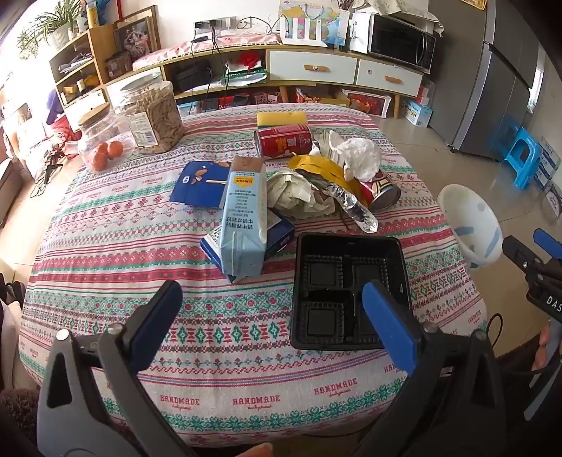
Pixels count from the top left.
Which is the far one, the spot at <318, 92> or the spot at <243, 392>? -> spot at <318, 92>
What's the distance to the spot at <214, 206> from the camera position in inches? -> 10.1
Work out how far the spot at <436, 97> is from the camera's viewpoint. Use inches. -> 37.8
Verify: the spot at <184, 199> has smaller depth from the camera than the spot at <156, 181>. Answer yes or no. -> yes
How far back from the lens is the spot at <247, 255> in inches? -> 6.4
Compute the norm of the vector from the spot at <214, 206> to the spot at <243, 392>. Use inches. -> 8.1
